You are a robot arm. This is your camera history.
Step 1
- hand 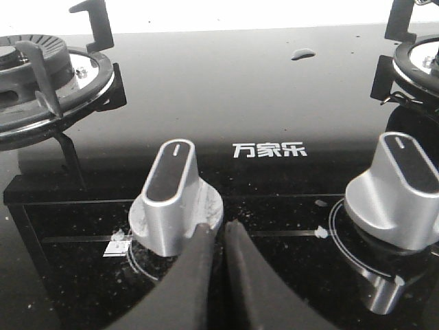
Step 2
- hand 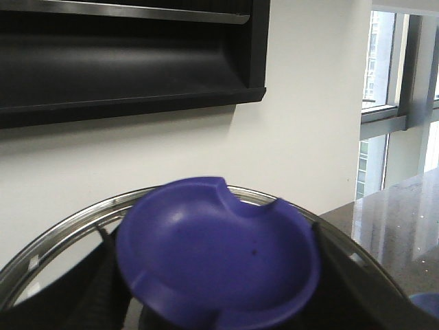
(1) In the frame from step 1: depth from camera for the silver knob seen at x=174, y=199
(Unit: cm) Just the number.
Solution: 13.7
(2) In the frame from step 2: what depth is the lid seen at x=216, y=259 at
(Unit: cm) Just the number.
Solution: 9.4
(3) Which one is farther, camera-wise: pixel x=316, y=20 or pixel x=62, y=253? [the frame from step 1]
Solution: pixel x=316, y=20
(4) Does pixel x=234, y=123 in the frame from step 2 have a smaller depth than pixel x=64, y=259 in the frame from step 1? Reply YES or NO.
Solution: NO.
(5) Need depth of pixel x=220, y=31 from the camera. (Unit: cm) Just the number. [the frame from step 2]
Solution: 54.5
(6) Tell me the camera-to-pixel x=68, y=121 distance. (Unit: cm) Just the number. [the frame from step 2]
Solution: 39.8
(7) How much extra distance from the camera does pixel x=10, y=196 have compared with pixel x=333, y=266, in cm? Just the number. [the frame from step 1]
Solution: 5.1
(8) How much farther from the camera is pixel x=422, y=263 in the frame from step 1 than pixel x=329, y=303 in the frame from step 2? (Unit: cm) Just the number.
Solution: 7.1
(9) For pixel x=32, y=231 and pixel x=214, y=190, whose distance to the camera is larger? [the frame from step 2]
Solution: pixel x=32, y=231
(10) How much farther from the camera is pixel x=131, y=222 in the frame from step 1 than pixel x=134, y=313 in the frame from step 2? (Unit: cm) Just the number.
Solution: 6.7
